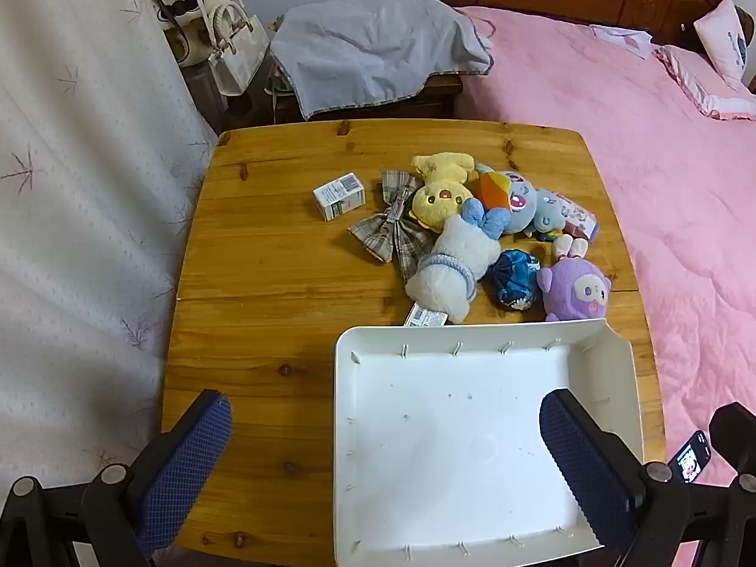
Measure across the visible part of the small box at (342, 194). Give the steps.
Real span ~ 5.9 cm
Opposite edges: (318, 207), (362, 185)
Apparent span = sqrt((362 - 318)**2 + (207 - 185)**2) = 49 px
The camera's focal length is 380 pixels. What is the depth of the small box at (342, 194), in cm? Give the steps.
Distance from the camera = focal length * real span / apparent span = 380 * 5.9 / 49 = 45.8 cm
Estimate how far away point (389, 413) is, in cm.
35.5
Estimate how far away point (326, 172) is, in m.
0.478
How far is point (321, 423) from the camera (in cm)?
35.6
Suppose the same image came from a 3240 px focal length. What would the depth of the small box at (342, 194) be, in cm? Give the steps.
Distance from the camera = focal length * real span / apparent span = 3240 * 5.9 / 49 = 390.1 cm
